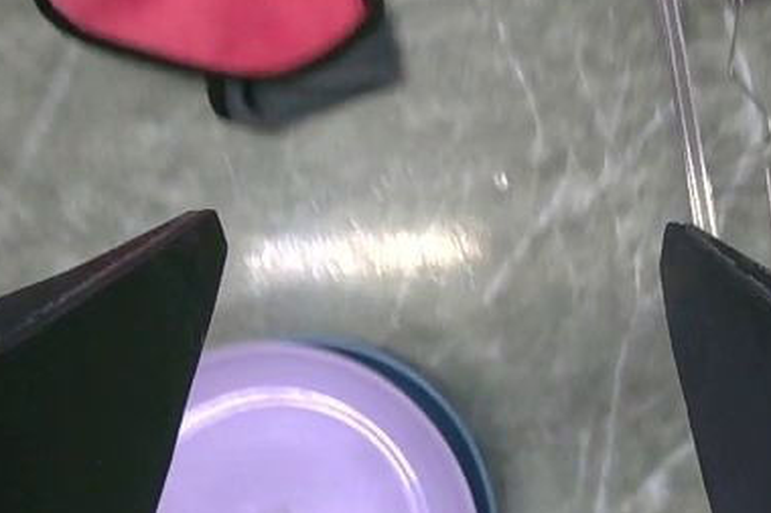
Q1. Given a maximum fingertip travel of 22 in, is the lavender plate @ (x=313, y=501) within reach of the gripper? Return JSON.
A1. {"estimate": true}

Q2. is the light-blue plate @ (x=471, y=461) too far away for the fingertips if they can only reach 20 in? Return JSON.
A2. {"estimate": false}

